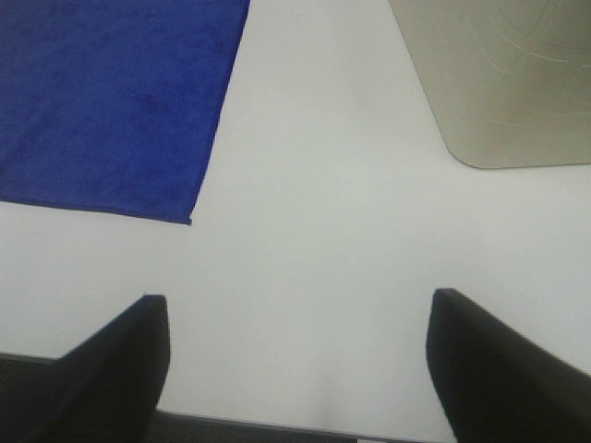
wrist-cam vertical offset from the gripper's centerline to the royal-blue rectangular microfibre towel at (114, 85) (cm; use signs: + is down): -1.9
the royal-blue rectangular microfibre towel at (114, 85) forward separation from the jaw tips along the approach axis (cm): 37.4
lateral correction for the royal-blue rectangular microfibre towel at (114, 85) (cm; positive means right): -17.2
